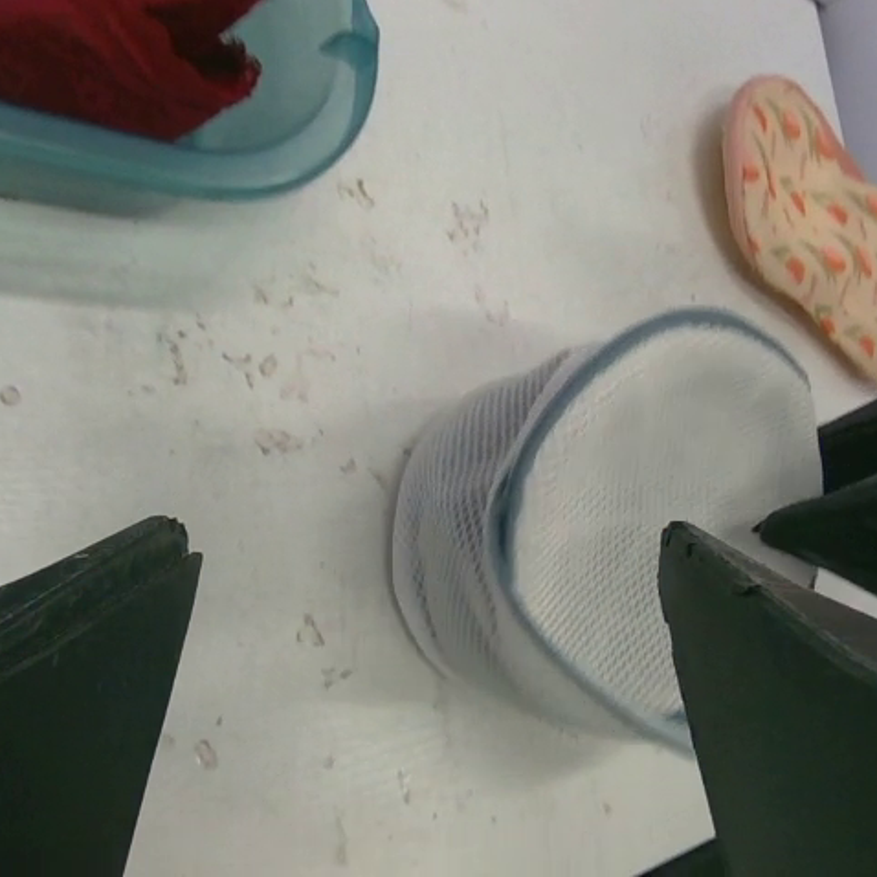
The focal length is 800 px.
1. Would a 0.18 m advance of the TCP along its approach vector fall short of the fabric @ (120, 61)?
no
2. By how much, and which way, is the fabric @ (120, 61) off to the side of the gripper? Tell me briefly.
Measured left/right from the fingertips, the fabric @ (120, 61) sits 3.5 in to the left.
